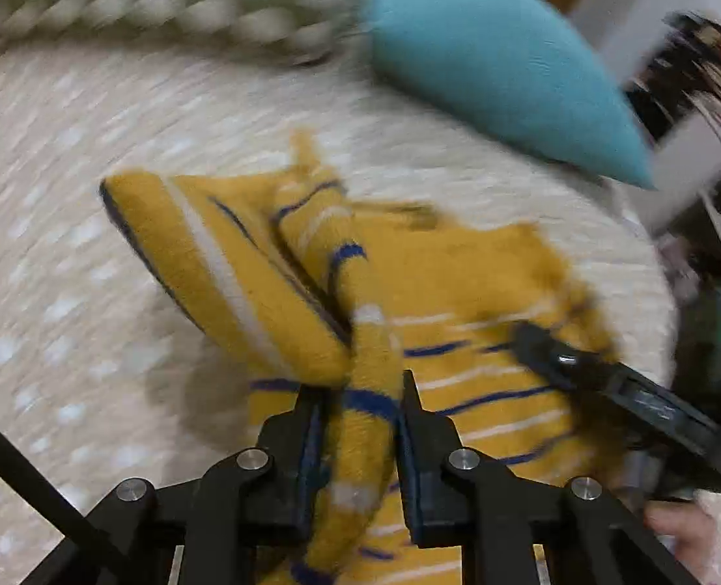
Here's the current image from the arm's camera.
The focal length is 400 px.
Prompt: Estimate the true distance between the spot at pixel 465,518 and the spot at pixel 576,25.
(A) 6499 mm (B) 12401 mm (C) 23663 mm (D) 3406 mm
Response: D

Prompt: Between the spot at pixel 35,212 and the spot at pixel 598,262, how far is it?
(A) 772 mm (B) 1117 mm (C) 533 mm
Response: C

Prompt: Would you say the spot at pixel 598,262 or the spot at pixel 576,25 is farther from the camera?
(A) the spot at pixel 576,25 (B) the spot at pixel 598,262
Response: A

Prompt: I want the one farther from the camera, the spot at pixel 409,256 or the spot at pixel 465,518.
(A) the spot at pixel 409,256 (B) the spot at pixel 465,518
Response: A

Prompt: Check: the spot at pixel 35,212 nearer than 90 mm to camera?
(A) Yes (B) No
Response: B

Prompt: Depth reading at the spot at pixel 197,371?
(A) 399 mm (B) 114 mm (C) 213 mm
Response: C

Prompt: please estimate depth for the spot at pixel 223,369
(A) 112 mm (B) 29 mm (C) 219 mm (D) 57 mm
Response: C

